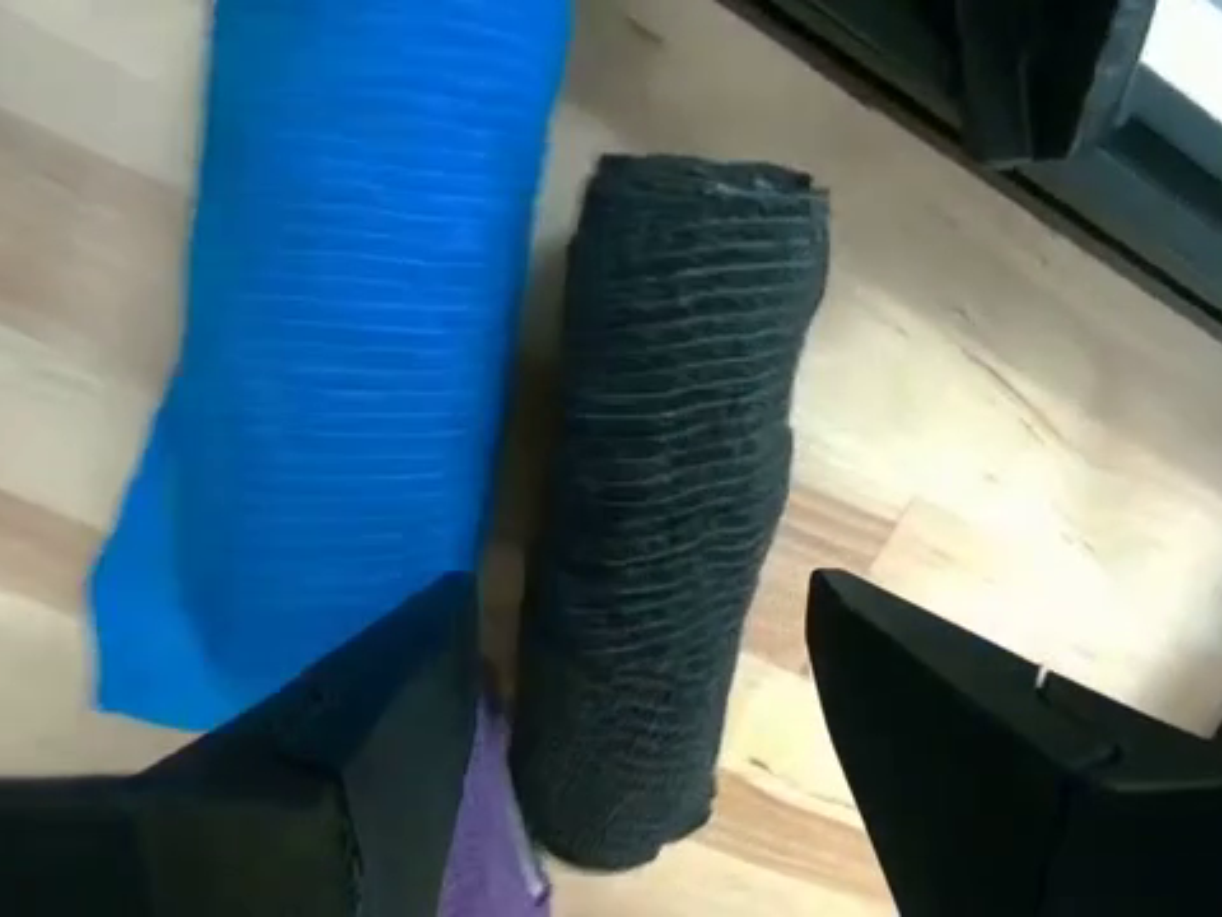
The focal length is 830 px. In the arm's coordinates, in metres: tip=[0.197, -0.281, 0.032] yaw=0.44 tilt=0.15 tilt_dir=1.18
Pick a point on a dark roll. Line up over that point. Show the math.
Dark roll: pixel (665, 485)
Where the gripper would land: (659, 599)
Offset right in the picture ≈ 0.001 m
Offset up in the picture ≈ 0.015 m
Picture right, in the arm's axes = (cos(yaw), sin(yaw)) = (cos(0.44), sin(0.44)) = (0.905, 0.426)
Picture up, in the arm's axes = (-sin(yaw), cos(yaw)) = (-0.426, 0.905)
Move = offset right · picture right + offset up · picture up = 0.001 · (0.905, 0.426) + 0.015 · (-0.426, 0.905) = (-0.005, 0.014) m
Goal = tip + move = (0.197, -0.281) + (-0.005, 0.014) = (0.192, -0.267) m
Distance to move = √((-0.005)² + 0.014²) = 0.015 m
Lined up before the move (within 0.02 m)? 0.015 < 0.02, so yes
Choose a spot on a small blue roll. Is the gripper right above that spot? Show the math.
Small blue roll: pixel (365, 332)
Where the gripper would land: (659, 599)
Offset right in the picture ≈ -0.037 m
Offset up in the picture ≈ 0.035 m
Picture right, in the arm's axes = (cos(yaw), sin(yaw)) = (cos(0.44), sin(0.44)) = (0.905, 0.426)
Picture up, in the arm's axes = (-sin(yaw), cos(yaw)) = (-0.426, 0.905)
Move = offset right · picture right + offset up · picture up = -0.037 · (0.905, 0.426) + 0.035 · (-0.426, 0.905) = (-0.048, 0.016) m
Goal = tip + move = (0.197, -0.281) + (-0.048, 0.016) = (0.149, -0.265) m
Distance to move = √((-0.048)² + 0.016²) = 0.051 m
Lined up (within 0.02 m)? 0.051 ≥ 0.02, so no
